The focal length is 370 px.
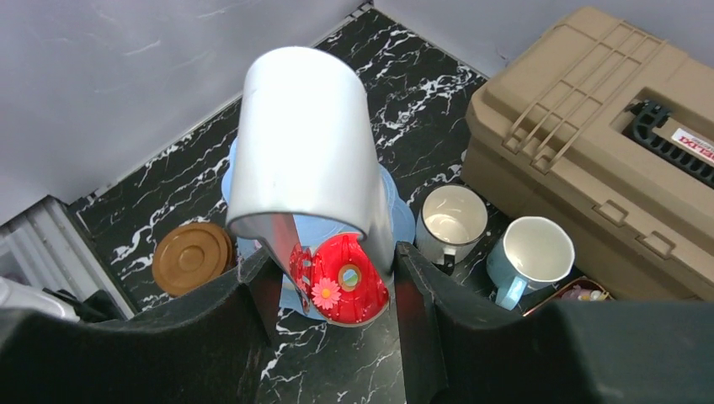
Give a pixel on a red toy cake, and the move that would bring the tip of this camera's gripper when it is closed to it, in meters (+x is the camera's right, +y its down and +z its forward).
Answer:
[341, 282], offset (-0.003, 0.035, 0.102)

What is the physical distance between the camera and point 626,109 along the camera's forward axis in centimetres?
38.9

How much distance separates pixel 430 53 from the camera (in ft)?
2.405

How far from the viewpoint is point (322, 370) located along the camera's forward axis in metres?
0.482

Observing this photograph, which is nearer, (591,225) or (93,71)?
(591,225)

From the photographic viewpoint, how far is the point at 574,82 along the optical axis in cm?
40.4

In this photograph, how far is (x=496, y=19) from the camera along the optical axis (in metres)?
0.640

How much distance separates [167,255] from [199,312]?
514mm

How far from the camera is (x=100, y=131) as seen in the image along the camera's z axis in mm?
599

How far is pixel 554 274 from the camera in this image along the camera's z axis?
41.8cm

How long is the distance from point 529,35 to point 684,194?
1.295 feet

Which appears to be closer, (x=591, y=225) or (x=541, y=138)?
(x=541, y=138)

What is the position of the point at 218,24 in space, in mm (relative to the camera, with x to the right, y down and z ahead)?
(-242, -314, 629)

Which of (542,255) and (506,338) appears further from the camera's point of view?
(542,255)

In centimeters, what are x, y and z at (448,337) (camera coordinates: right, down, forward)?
(1.5, 2.2, 6.0)

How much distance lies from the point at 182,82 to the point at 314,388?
556mm

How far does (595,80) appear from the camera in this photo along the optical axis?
0.404m

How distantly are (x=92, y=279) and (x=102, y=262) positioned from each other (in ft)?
0.094
